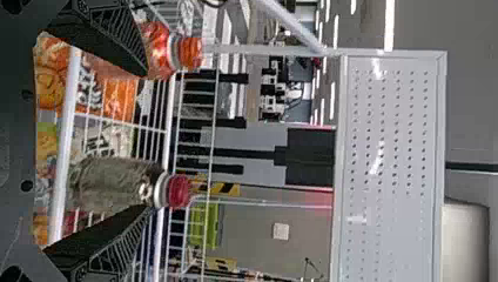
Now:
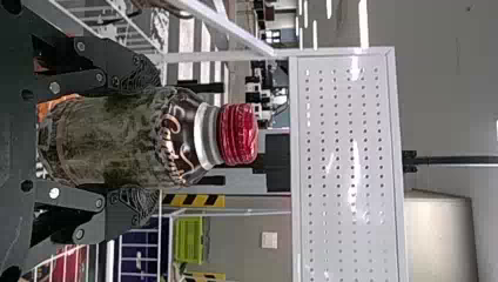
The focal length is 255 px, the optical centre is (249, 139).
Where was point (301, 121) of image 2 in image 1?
[348, 118]
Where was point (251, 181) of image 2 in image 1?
[270, 173]
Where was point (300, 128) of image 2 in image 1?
[347, 125]
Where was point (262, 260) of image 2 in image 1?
[272, 250]
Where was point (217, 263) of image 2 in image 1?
[229, 249]
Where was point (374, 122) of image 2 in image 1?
[420, 124]
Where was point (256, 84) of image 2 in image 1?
[272, 76]
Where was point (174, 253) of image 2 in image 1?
[188, 236]
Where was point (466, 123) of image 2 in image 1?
[492, 131]
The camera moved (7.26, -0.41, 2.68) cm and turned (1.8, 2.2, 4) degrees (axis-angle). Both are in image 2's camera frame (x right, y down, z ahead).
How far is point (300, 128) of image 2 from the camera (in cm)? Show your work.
Same point in image 1: (347, 125)
Lens distortion: small
Corrected for the turn = (347, 125) rotated by (-1.8, -2.2, -4) degrees = (335, 127)
Disparity in x = 335 − 300 = 35 px
Pixels from centre = 335 − 249 = 86 px
Depth = (focal length × move right − pixels from centre × move ahead) ÷ disparity = (255 × 7.26 − 86 × 2.68) ÷ 35 = (1851.3 − 230.48) ÷ 35 = 1620.82 ÷ 35 = 46.3 cm
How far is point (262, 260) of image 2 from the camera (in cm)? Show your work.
Same point in image 1: (272, 250)
Lens distortion: small
Corrected for the turn = (272, 250) rotated by (-1.8, -2.2, -4) degrees = (270, 258)
Disparity in x = 270 − 262 = 8 px, too small to triangulate
Estimated depth ≈ 203.2 cm
